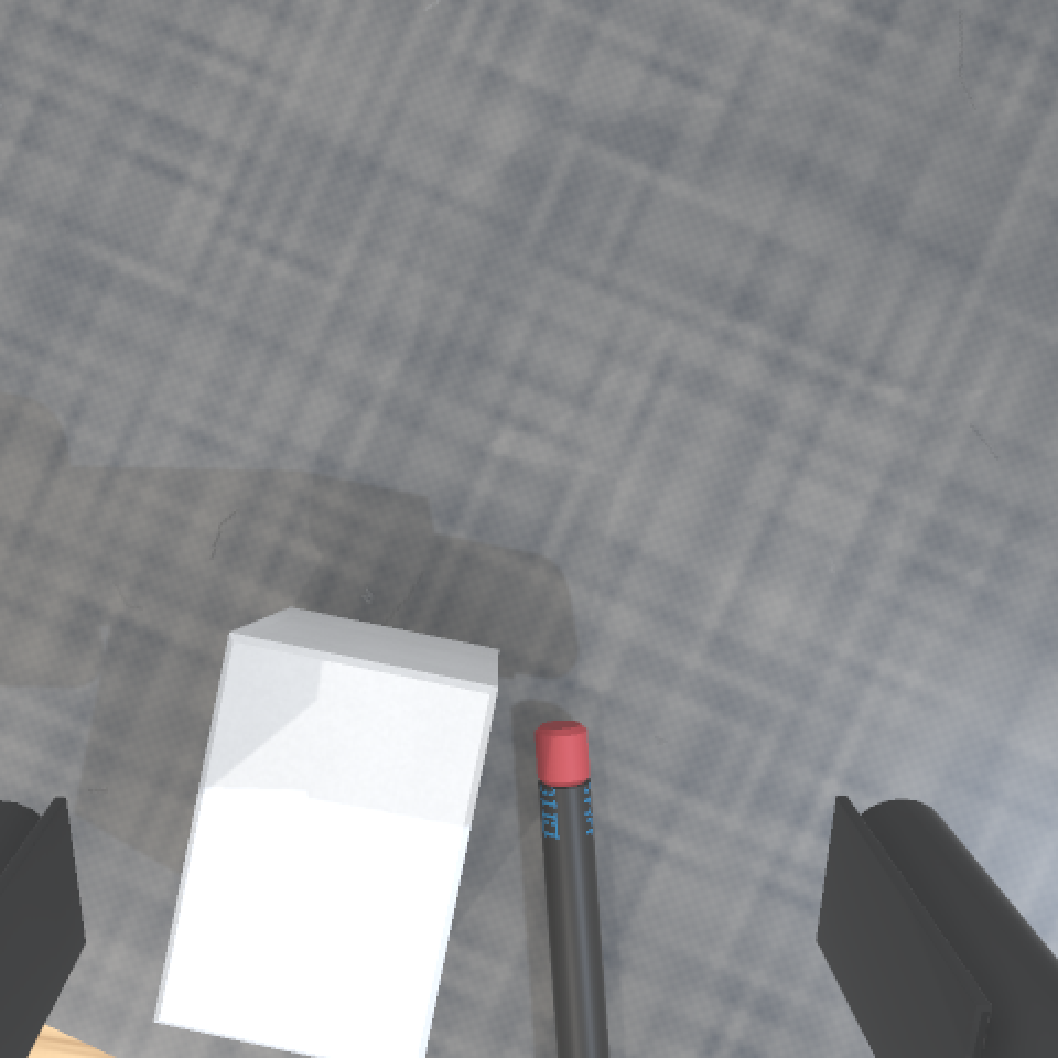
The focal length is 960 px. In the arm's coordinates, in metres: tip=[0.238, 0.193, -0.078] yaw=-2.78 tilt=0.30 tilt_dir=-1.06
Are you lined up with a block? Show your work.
Block: at (329, 836)
Going straight down, the gripper lands at: (459, 822)
Offset right in the image ~ -0.017 m
Offset up in the image ~ -0.002 m
Image right, in the arm's axes = (cos(yaw), sin(yaw)) = (cos(-2.78), sin(-2.78)) = (-0.935, -0.354)
Image up, in the arm's axes = (-sin(yaw), cos(yaw)) = (0.354, -0.935)
Move = offset right * image right + offset up * image up = -0.017 * (-0.935, -0.354) + (-0.002) * (0.354, -0.935) = (0.015, 0.008) m
Goal = tip + move = (0.238, 0.193) + (0.015, 0.008) = (0.253, 0.201) m
Distance to move = sqrt(0.015**2 + 0.008**2) = 0.017 m
Lined up (within 0.02 m)? 0.017 < 0.02, so yes
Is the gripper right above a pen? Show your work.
Pen: at (571, 889)
Going straight down, the gripper lands at: (459, 822)
Offset right in the image ~ 0.018 m
Offset up in the image ~ -0.021 m
Image right, in the arm's axes = (cos(yaw), sin(yaw)) = (cos(-2.78), sin(-2.78)) = (-0.935, -0.354)
Image up, in the arm's axes = (-sin(yaw), cos(yaw)) = (0.354, -0.935)
Move = offset right * image right + offset up * image up = 0.018 * (-0.935, -0.354) + (-0.021) * (0.354, -0.935) = (-0.024, 0.013) m
Goal = tip + move = (0.238, 0.193) + (-0.024, 0.013) = (0.214, 0.206) m
Distance to move = sqrt((-0.024)**2 + 0.013**2) = 0.027 m
Lined up (within 0.02 m)? 0.027 >= 0.02, so no
